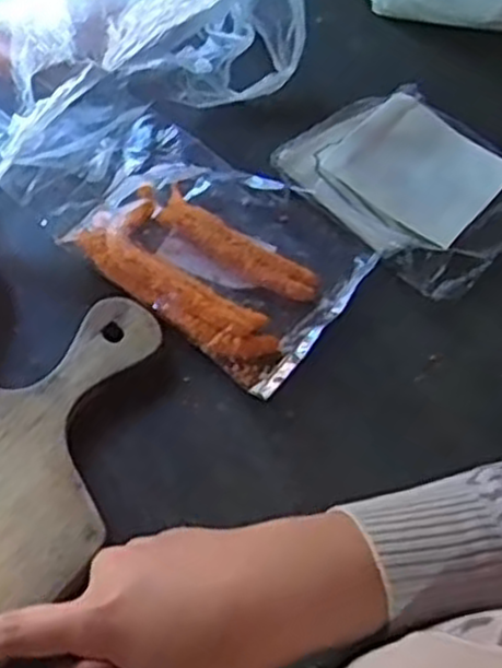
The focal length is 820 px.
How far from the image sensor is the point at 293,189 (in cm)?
57.1

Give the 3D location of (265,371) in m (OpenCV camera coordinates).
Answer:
(0.007, 0.020, 0.509)

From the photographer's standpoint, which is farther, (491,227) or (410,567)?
(491,227)

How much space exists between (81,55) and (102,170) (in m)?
0.08

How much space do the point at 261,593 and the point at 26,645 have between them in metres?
0.10

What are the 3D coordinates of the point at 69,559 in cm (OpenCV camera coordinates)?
(-9.3, 11.2, 42.5)

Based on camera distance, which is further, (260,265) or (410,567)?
(260,265)

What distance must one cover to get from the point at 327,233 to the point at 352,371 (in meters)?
0.11

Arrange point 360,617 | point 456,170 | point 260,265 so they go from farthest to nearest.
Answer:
point 456,170, point 260,265, point 360,617

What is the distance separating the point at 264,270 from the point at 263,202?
5.9 centimetres

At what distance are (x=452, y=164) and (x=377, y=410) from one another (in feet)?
0.66

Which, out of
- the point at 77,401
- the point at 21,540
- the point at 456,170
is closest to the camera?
the point at 21,540

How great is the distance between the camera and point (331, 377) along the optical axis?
50.6 centimetres

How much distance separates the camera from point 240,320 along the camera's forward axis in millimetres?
503

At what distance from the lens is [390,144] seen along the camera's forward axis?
58.5 centimetres

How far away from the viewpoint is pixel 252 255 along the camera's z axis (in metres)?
0.53

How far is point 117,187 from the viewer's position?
0.55 metres

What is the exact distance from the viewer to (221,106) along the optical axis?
2.017 ft

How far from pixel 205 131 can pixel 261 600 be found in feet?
1.17

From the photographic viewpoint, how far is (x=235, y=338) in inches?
19.72

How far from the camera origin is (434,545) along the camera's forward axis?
375 millimetres

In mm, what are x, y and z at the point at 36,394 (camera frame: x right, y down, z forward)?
(-124, 34, 470)
